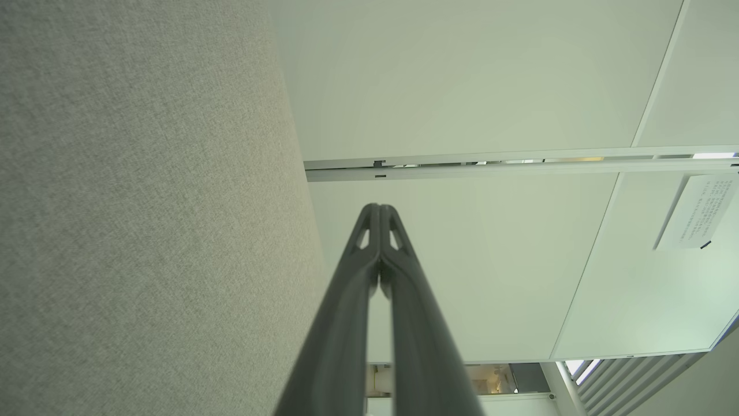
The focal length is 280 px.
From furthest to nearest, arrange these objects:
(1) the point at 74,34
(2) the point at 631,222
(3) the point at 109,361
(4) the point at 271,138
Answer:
(2) the point at 631,222 → (4) the point at 271,138 → (3) the point at 109,361 → (1) the point at 74,34

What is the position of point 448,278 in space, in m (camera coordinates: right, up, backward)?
(0.306, -0.315, -1.091)

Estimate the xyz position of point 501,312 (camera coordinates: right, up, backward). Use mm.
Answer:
(553, -485, -1169)

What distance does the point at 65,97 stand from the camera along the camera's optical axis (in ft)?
0.409

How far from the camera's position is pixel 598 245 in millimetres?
971

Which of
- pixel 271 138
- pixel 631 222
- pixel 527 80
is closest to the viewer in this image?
pixel 271 138

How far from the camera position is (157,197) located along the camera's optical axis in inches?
6.95

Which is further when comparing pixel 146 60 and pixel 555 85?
pixel 555 85

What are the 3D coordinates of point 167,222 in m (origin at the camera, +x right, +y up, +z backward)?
(-0.136, -0.016, -0.184)

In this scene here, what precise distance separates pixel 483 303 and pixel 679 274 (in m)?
0.740

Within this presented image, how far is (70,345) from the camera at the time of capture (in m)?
0.129

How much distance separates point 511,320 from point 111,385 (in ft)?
4.425

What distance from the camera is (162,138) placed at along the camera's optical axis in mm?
180

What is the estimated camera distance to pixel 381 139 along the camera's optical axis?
0.831 m

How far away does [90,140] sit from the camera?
137 mm

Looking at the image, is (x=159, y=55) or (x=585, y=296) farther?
(x=585, y=296)

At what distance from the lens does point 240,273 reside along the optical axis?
0.264 metres

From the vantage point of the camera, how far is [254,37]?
0.304 metres

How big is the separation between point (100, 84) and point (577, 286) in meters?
1.392

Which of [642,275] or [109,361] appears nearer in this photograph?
[109,361]

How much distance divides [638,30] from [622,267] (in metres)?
0.817

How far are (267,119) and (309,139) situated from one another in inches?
20.70

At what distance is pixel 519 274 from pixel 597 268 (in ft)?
0.936
